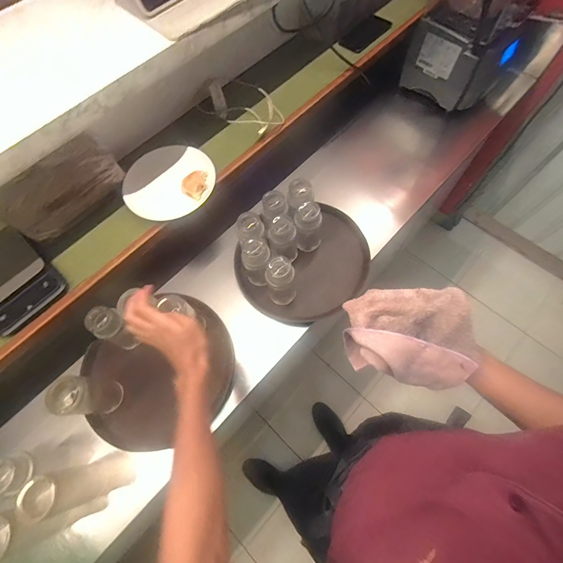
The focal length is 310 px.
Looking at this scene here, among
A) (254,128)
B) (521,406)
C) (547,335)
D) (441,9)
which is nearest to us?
(521,406)

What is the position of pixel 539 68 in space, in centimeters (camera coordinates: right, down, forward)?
(87.8, -72.6, 103.8)

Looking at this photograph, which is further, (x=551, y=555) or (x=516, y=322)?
(x=516, y=322)

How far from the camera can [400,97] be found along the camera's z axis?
109.3cm

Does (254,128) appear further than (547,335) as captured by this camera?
No

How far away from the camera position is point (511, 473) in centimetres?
24.3

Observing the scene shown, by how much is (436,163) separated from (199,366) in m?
1.364

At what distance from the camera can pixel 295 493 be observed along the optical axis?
53.30 inches

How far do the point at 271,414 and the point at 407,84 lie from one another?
6.949ft

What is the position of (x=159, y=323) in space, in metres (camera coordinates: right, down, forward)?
(-0.197, 0.067, 0.491)

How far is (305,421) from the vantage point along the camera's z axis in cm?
224.5

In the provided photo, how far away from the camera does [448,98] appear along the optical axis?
96.7cm

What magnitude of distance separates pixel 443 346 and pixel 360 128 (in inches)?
46.66

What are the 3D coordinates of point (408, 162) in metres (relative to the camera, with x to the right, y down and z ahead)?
(0.594, -0.555, 1.424)

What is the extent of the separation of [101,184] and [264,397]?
1972 mm

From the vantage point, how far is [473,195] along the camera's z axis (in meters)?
1.642

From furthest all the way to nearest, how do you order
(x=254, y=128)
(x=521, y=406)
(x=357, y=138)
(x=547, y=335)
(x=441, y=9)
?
(x=547, y=335)
(x=357, y=138)
(x=441, y=9)
(x=254, y=128)
(x=521, y=406)

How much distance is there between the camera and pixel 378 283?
6.722 ft

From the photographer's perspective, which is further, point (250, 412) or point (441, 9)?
point (250, 412)

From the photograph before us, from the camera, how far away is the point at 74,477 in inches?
23.15

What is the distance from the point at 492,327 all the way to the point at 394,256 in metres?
0.668

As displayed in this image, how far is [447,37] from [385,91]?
27.5 cm

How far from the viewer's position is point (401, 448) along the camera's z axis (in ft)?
1.331
